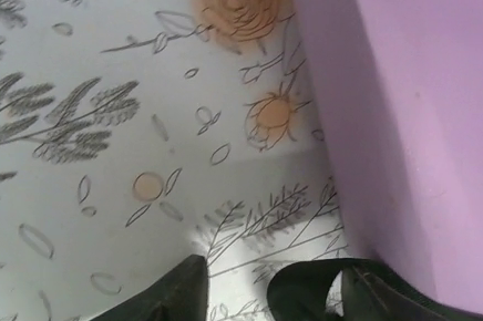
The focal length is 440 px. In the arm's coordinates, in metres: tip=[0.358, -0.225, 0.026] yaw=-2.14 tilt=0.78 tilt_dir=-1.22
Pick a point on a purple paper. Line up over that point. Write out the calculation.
Purple paper: at (419, 111)
Spot straight below the gripper: (252, 251)
Gap right in the picture ≈ 0.012 m
Gap up in the picture ≈ 0.053 m
Picture right, in the arm's axes = (cos(yaw), sin(yaw)) = (cos(-2.14), sin(-2.14)) = (-0.539, -0.842)
Picture up, in the arm's axes = (-sin(yaw), cos(yaw)) = (0.842, -0.539)
Move = gap right * picture right + gap up * picture up = 0.012 * (-0.539, -0.842) + 0.053 * (0.842, -0.539) = (0.038, -0.039) m
Goal = tip + move = (0.358, -0.225) + (0.038, -0.039) = (0.396, -0.264) m
Length of the move = sqrt(0.038^2 + (-0.039)^2) = 0.054 m
Lined up to begin with (within 0.02 m)? 0.054 >= 0.02, so no
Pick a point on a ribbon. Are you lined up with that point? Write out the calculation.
Ribbon: at (307, 306)
Spot straight below the gripper: (252, 251)
Gap right in the picture ≈ 0.019 m
Gap up in the picture ≈ -0.024 m
Picture right, in the arm's axes = (cos(yaw), sin(yaw)) = (cos(-2.14), sin(-2.14)) = (-0.539, -0.842)
Picture up, in the arm's axes = (-sin(yaw), cos(yaw)) = (0.842, -0.539)
Move = gap right * picture right + gap up * picture up = 0.019 * (-0.539, -0.842) + (-0.024) * (0.842, -0.539) = (-0.030, -0.003) m
Goal = tip + move = (0.358, -0.225) + (-0.030, -0.003) = (0.328, -0.228) m
Length of the move = sqrt((-0.030)^2 + (-0.003)^2) = 0.030 m
Lined up (within 0.02 m)? 0.030 >= 0.02, so no
